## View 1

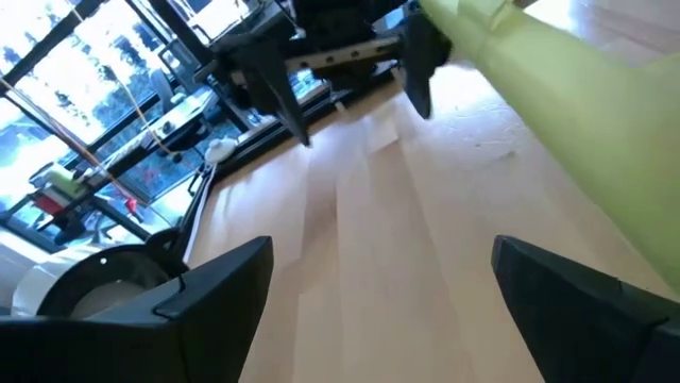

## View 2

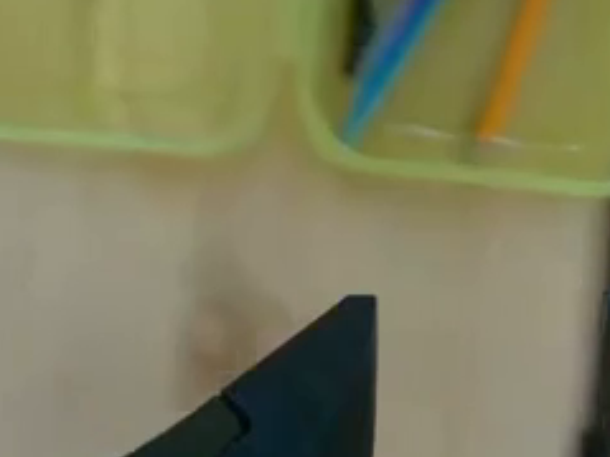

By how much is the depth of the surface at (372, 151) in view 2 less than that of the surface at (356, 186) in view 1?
128 mm
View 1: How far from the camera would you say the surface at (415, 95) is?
Around 257 mm
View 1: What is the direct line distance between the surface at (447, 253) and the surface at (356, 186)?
Around 165 mm
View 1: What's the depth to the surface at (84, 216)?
Around 3675 mm
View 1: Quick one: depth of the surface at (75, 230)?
Around 3728 mm
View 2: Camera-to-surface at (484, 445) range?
Around 286 mm
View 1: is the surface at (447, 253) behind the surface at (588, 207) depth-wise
Yes
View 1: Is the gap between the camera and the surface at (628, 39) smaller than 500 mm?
Yes
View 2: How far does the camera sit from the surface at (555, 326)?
Around 295 mm
